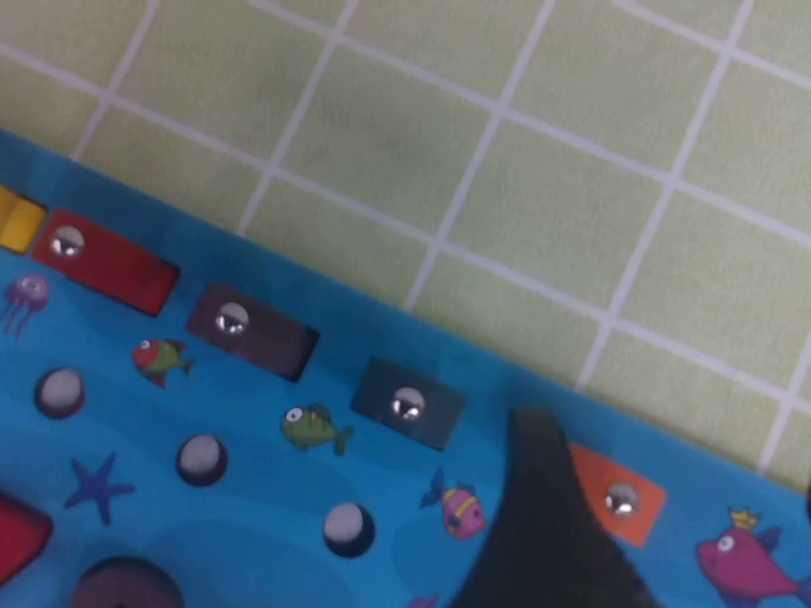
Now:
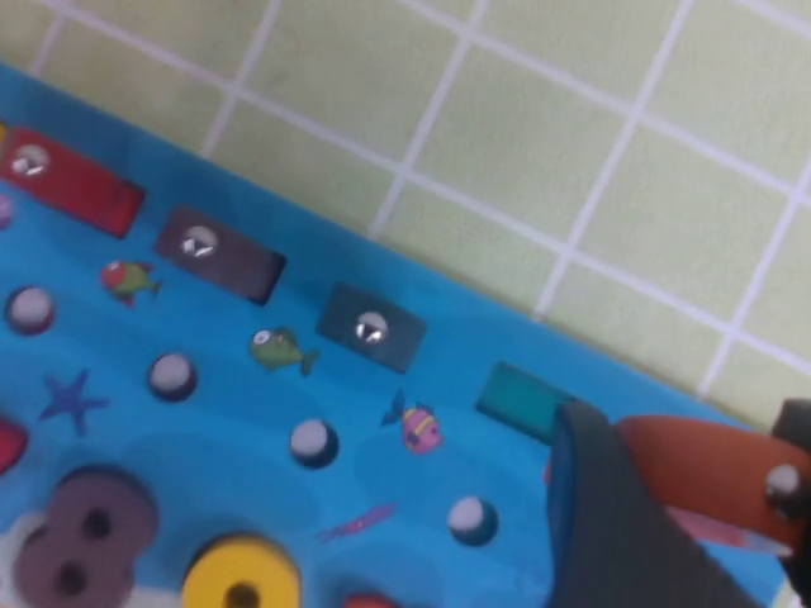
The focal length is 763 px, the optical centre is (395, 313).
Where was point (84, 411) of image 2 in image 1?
[109, 497]
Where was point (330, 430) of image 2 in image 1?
[365, 514]
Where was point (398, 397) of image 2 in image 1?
[437, 476]
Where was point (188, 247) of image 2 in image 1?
[220, 324]
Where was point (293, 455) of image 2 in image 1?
[326, 542]
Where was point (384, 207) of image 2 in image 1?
[418, 279]
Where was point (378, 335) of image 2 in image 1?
[415, 411]
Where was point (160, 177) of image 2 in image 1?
[193, 255]
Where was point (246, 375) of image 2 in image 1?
[278, 456]
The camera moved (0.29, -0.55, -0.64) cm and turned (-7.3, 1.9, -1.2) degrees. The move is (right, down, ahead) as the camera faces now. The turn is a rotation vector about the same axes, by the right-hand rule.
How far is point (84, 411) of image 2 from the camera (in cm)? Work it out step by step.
Same point in image 1: (109, 497)
Lens distortion: small
Corrected for the turn = (109, 497) rotated by (7.3, -1.9, 1.2) degrees = (84, 392)
Shift in y = 392 − 411 = -19 px
Pixels from centre = 392 − 313 = 79 px
Depth = (focal length × move down − pixels from centre × move ahead) ÷ shift = (763 × (-0.55) − 79 × (-0.64)) ÷ (-19) = (-419.65 − (-50.56)) ÷ (-19) = -369.09 ÷ (-19) = 19.4 cm
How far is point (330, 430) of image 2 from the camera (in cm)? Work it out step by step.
Same point in image 1: (365, 514)
Lens distortion: small
Corrected for the turn = (365, 514) rotated by (7.3, -1.9, 1.2) degrees = (338, 412)
Shift in y = 412 − 430 = -18 px
Pixels from centre = 412 − 313 = 99 px
Depth = (focal length × move down − pixels from centre × move ahead) ÷ shift = (763 × (-0.55) − 99 × (-0.64)) ÷ (-18) = (-419.65 − (-63.36)) ÷ (-18) = -356.29 ÷ (-18) = 19.8 cm
